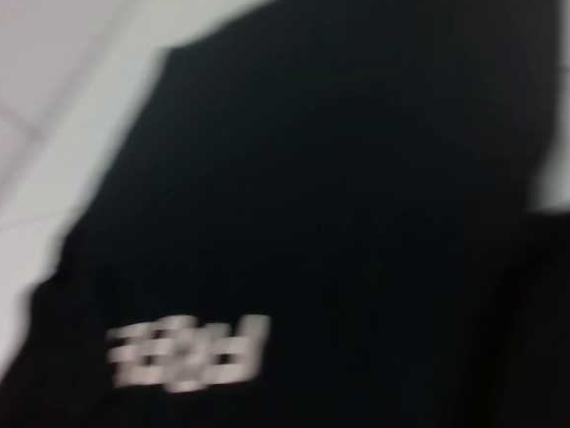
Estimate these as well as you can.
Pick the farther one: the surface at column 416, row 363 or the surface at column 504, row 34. surface at column 504, row 34
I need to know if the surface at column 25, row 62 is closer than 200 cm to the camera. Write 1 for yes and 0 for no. 1
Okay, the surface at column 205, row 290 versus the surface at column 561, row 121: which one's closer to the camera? surface at column 561, row 121
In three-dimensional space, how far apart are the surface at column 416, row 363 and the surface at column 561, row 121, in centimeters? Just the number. 17.2
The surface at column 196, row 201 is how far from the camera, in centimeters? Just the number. 57.7
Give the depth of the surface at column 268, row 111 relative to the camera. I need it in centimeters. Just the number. 60.1
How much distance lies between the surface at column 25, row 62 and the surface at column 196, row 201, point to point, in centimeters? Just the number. 53.7
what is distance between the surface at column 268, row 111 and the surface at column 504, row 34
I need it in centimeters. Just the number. 23.9
